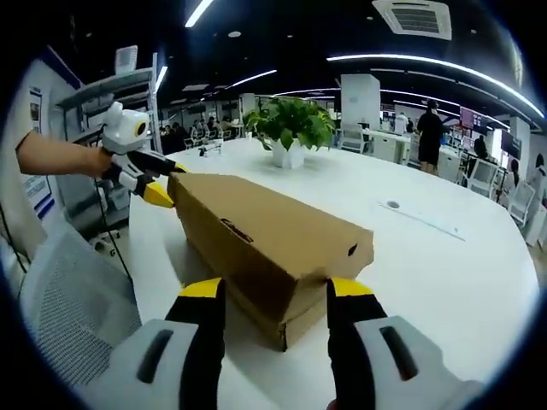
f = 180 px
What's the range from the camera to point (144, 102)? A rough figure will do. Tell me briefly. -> Point (144, 102) sits about 8 feet away.
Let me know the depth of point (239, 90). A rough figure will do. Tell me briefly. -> 19 feet from the camera.
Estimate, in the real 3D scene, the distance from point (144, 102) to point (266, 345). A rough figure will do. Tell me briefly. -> They're about 14 feet apart.
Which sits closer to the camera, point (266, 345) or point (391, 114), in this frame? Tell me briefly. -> Point (266, 345) is the nearer one.
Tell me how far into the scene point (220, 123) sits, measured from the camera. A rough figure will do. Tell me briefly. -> 18 feet from the camera.
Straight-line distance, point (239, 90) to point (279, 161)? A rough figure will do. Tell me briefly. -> Roughly 21 feet in a straight line.
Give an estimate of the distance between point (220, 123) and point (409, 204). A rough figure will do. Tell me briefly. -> It comes to 20 feet.
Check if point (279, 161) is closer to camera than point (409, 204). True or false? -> False
